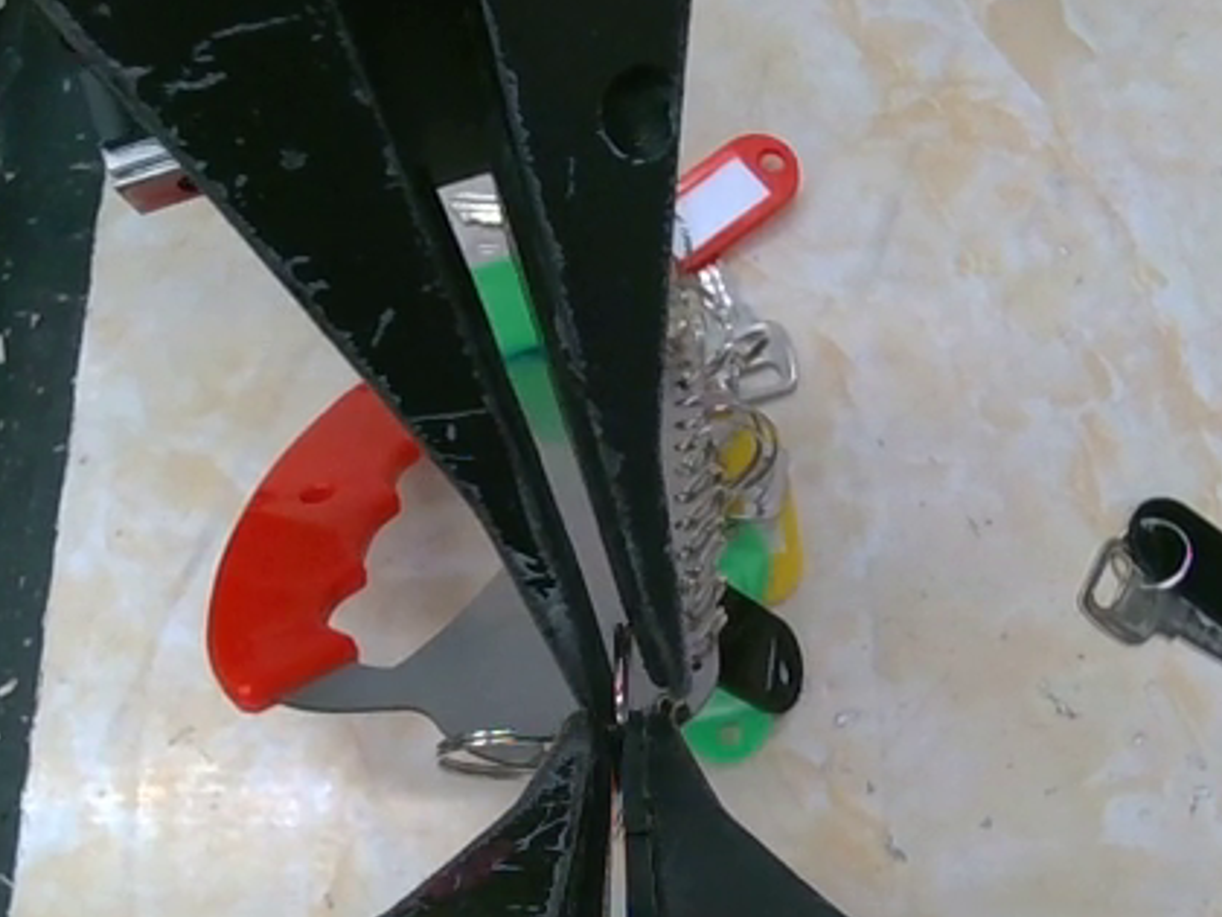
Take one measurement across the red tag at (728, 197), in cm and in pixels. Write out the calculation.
Real size: about 2.2 cm
Edge pixels: (701, 161), (753, 228)
Size in pixels = sqrt((753 - 701)^2 + (228 - 161)^2) = 85 px
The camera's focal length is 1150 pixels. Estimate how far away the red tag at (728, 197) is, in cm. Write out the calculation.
Distance from the camera = focal length * real size / size in pixels = 1150 * 2.2 / 85 = 29.8 cm
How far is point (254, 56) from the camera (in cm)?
8.7
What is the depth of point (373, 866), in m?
0.241
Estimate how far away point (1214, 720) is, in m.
0.272
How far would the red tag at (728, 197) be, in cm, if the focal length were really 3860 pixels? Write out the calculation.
Distance from the camera = focal length * real size / size in pixels = 3860 * 2.2 / 85 = 99.9 cm
